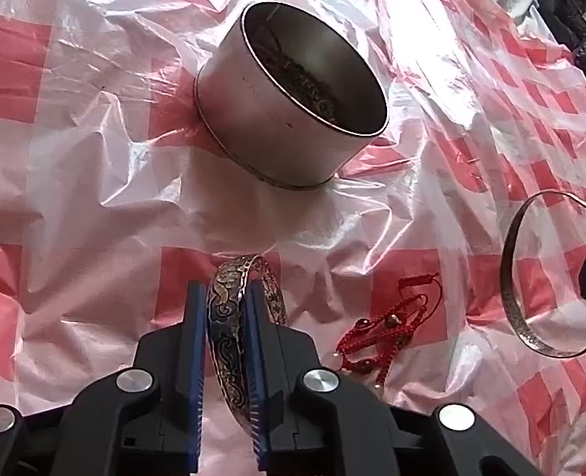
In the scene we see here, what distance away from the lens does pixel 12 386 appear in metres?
0.122

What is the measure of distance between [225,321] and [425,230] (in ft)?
0.595

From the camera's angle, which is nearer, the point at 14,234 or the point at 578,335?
the point at 14,234

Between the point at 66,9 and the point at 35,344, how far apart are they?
0.160 meters

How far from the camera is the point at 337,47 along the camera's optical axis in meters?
0.258

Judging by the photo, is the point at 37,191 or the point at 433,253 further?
the point at 433,253

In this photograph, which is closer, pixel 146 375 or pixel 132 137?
pixel 146 375

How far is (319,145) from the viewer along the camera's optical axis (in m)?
0.209

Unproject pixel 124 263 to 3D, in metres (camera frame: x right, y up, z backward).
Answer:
(-0.064, -0.011, -0.162)

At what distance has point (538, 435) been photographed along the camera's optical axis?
259 mm

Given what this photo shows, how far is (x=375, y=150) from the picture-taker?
28.9 centimetres

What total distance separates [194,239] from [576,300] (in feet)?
1.369

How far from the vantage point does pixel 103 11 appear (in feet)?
0.631

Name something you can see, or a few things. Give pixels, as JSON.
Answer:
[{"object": "engraved silver bangle", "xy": [231, 326]}]

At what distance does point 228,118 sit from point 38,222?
0.104 meters

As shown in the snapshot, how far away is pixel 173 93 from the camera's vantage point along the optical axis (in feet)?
0.696

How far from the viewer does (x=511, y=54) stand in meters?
0.693

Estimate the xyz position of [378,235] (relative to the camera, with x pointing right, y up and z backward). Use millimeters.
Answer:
(47, 1, -244)
